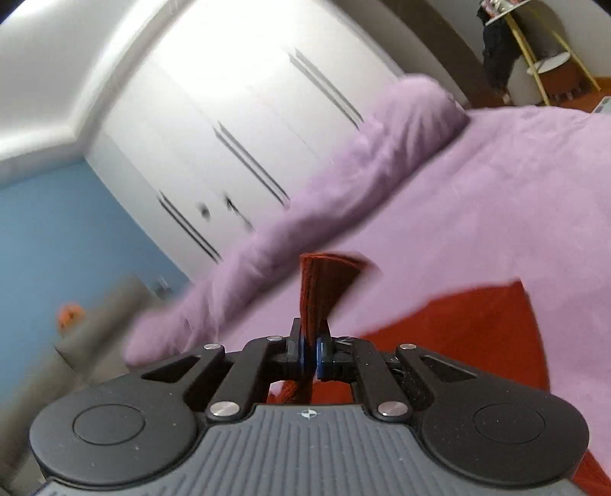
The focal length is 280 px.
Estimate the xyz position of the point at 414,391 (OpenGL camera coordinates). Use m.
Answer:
(0.029, -0.037, -0.069)

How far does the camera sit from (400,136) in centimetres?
63.2

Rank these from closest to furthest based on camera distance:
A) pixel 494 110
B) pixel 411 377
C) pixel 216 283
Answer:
pixel 411 377
pixel 494 110
pixel 216 283

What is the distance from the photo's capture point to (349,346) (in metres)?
0.100

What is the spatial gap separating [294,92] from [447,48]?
1.946 meters

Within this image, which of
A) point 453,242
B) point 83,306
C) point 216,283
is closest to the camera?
point 453,242

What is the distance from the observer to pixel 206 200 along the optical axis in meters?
2.112

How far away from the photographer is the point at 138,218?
2.248 m

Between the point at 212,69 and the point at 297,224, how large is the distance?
5.770ft

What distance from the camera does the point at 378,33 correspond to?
8.365ft

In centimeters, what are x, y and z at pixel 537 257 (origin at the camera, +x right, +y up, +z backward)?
(20.0, 0.2, -19.1)

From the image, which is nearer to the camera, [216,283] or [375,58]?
[216,283]

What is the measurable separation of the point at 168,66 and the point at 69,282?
1777 millimetres

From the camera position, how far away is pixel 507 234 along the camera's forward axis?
244 mm

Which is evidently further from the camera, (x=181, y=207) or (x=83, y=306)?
(x=181, y=207)

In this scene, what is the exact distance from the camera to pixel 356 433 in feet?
0.160

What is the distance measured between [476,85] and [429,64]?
70.4 centimetres

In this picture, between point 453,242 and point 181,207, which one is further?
point 181,207

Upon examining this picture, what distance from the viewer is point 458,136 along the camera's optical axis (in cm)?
59.0

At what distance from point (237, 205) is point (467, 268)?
2.020m

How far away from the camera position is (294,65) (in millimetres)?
1628

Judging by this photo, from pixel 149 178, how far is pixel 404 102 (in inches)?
85.84

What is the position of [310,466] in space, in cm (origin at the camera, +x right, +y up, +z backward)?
(0.0, -3.6, -4.0)
